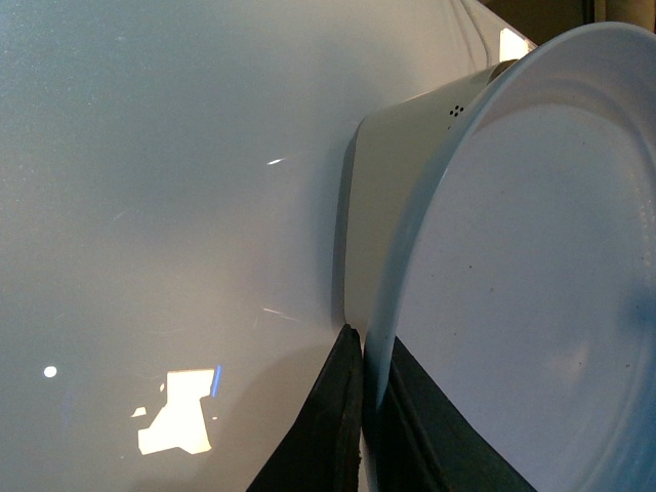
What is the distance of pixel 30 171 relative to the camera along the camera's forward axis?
0.932ft

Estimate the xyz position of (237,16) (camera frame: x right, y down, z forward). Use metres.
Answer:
(-0.083, -0.217, 0.376)

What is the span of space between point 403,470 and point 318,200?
1.187ft

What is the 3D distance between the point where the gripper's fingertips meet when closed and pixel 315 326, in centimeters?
31.9

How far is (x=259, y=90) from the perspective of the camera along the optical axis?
0.387m

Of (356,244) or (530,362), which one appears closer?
(530,362)

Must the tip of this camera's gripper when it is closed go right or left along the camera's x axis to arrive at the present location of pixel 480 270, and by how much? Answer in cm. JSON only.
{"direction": "right", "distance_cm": 4.0}

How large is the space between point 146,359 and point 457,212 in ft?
0.956

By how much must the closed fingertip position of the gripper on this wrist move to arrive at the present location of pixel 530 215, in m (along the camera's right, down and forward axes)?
(0.062, -0.034, 0.040)

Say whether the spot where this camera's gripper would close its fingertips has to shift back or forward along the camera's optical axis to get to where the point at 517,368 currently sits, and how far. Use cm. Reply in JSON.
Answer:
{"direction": "forward", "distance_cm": 4.5}

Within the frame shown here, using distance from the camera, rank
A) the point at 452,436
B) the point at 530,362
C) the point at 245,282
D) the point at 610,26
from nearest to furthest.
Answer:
1. the point at 452,436
2. the point at 610,26
3. the point at 530,362
4. the point at 245,282

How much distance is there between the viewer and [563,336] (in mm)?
162

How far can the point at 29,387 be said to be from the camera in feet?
0.924

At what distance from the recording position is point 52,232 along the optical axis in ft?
0.955

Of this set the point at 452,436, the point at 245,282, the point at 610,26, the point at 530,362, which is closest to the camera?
the point at 452,436

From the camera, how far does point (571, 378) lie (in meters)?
0.167

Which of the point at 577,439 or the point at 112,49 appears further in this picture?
the point at 112,49

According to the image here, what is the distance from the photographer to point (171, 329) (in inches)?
13.33

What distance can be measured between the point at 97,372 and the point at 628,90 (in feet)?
1.166

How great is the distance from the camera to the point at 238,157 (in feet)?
1.227

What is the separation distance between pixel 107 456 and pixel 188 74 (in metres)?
0.315

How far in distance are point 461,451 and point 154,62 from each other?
1.201ft

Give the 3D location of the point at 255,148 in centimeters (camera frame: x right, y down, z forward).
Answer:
(-6.7, -9.7, 38.4)

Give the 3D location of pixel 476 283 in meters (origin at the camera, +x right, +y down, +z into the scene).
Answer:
(0.048, 0.010, 0.131)

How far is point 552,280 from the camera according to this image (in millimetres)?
153

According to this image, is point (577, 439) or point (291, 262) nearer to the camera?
point (577, 439)

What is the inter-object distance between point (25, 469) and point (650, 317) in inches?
15.21
